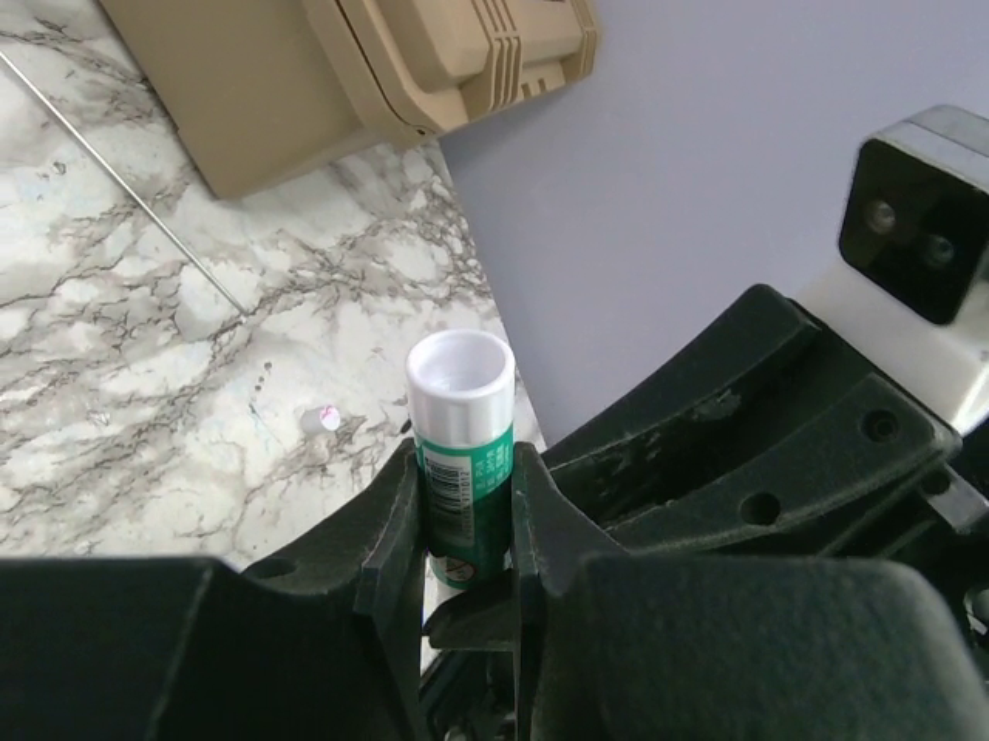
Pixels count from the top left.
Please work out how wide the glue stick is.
around 0.018 metres
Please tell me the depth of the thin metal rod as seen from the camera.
around 0.399 metres
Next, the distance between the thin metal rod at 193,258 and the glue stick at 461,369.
around 0.360 metres
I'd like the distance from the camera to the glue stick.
around 0.108 metres
